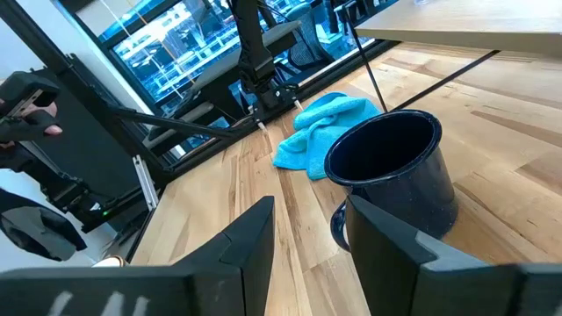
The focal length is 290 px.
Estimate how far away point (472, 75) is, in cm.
42.9
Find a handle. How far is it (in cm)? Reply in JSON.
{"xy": [338, 218], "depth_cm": 23.7}
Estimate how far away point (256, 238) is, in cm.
7.0
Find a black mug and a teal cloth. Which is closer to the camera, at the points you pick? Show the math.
Black mug: at (385, 162), depth ≈ 30.1 cm
Teal cloth: at (338, 111), depth ≈ 50.2 cm
Depths: 30.1 < 50.2
Closer to the camera: black mug
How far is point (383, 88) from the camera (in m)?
0.556
